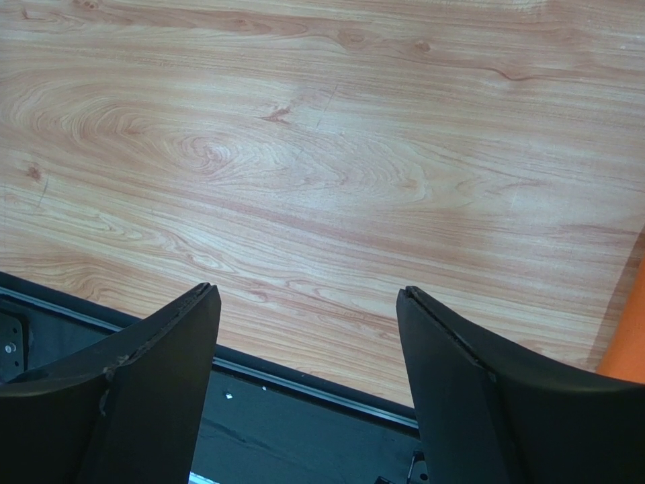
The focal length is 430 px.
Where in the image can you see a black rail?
(286,403)

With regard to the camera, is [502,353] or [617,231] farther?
[617,231]

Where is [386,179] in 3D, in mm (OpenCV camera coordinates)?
(45, -44, 310)

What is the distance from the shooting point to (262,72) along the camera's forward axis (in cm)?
32.0

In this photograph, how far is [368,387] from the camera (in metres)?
0.350

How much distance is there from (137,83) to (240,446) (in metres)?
0.333

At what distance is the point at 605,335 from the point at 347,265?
0.178 meters

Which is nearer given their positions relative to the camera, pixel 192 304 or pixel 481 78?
pixel 192 304

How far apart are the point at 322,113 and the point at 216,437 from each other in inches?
12.13

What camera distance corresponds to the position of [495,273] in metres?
0.303

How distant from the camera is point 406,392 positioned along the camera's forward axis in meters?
0.341

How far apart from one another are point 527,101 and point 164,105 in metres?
0.271

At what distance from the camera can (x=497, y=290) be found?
0.305 meters

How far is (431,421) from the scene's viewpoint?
10.7 cm

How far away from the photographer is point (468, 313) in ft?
1.031

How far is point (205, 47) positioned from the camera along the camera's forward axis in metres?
0.329

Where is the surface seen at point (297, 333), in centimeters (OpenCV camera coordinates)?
(-2.1, 7.5, 35.9)

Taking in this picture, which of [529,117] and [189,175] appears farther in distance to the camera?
[189,175]
